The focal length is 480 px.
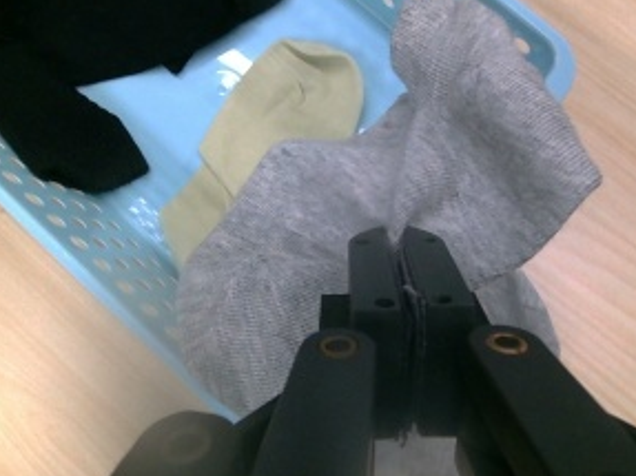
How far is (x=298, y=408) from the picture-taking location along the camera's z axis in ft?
0.190

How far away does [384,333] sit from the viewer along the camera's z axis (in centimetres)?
7.8

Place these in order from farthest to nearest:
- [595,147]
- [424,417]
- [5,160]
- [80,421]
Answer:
[80,421]
[595,147]
[5,160]
[424,417]

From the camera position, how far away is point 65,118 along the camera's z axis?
0.284 m

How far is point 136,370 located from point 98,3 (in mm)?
221

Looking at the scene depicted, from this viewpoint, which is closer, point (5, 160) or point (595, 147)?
point (5, 160)

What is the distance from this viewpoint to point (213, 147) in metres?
0.282

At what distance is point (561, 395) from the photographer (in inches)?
2.23

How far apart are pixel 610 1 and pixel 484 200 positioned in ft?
0.737

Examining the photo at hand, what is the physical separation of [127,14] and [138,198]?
0.111 metres

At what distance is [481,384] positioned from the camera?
0.065 m

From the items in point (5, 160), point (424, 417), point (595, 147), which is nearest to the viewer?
point (424, 417)

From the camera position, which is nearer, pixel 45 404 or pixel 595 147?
pixel 595 147

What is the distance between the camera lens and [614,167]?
26.6 centimetres

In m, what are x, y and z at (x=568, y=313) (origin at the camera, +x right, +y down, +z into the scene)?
(0.143, 0.043, 0.265)

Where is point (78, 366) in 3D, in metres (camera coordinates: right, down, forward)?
(-0.141, 0.076, 0.294)

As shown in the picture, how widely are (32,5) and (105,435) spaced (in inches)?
10.27

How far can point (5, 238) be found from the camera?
1.000 ft

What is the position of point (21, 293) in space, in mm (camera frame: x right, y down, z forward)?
(-179, 34, 301)

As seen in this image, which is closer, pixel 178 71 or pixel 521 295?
pixel 521 295

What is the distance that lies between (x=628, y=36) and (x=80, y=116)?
0.323 meters

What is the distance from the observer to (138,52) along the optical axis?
29.6 cm

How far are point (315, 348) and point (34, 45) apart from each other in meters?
0.315
